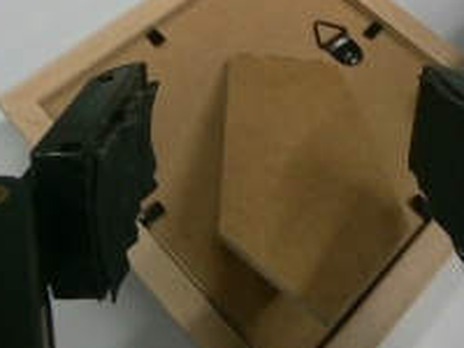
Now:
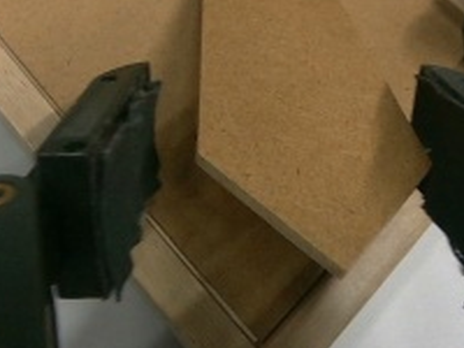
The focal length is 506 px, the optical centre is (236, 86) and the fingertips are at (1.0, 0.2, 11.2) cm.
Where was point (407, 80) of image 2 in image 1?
[399, 151]
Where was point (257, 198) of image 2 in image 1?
[263, 265]
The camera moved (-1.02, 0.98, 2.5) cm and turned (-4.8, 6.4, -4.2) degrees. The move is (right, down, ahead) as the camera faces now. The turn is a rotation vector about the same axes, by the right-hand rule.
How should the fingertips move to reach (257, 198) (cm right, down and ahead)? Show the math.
In image 1: (263, 265)
Lens distortion: small
With the camera's turn undone = (263, 265) rotated by (4.8, -6.4, 4.2) degrees = (195, 218)
Parallax in x = 195 − 257 = -62 px
Pixels from centre = 195 − 236 = -41 px
Depth = (focal length × move right − pixels from centre × move ahead) ÷ parallax = (506 × (-1.02) − (-41) × 2.5) ÷ (-62) = (-516.12 − (-102.5)) ÷ (-62) = -413.62 ÷ (-62) = 6.7 cm
Right of the camera = (x − centre x) × depth ÷ focal length = (257 − 236) × 6.7 ÷ 506 = 0.3 cm
Down from the camera = (y − centre y) × depth ÷ focal length = (198 − 86) × 6.7 ÷ 506 = 1.5 cm
Offset = (right, down, depth) − fingertips = (0.3, 1.5, 6.7) − (1.0, 0.2, 11.2) = (-0.7, 1.3, -4.5) cm
Between the fingers? maybe
